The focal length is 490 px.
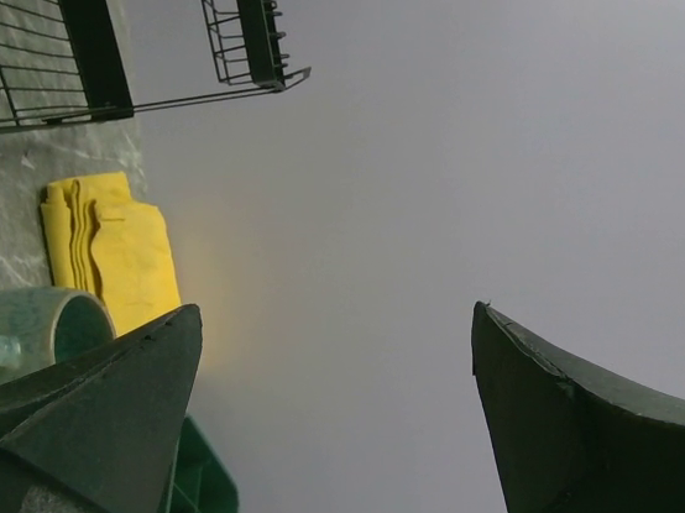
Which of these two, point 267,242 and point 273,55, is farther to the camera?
point 267,242

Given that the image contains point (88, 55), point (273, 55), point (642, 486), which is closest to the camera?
point (642, 486)

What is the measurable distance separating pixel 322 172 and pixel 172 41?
0.321m

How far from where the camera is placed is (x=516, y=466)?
105mm

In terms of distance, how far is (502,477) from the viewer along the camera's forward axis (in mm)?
114

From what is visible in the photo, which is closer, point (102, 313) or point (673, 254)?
point (102, 313)

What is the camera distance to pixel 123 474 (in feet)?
0.329

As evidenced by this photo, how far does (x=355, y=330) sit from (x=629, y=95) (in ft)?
1.823

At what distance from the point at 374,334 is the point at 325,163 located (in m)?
0.273

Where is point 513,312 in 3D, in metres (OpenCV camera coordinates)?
(0.259, 0.084, 0.729)

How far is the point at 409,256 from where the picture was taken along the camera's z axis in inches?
29.25

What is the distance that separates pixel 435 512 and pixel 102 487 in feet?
2.392

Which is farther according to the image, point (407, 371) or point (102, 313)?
point (407, 371)

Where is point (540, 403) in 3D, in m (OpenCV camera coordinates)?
(0.038, 0.028, 0.091)

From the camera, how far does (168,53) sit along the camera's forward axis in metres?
0.772

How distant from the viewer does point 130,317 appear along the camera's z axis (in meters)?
0.545

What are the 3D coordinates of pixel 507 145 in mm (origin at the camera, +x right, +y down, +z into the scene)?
(255, -172, 745)

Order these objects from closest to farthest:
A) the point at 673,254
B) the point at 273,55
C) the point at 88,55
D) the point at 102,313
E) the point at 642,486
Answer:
the point at 642,486
the point at 273,55
the point at 102,313
the point at 88,55
the point at 673,254

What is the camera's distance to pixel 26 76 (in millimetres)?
477

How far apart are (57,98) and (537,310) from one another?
684mm

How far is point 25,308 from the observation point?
0.324 metres

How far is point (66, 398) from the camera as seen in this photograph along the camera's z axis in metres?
0.081

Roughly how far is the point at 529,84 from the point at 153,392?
0.776m
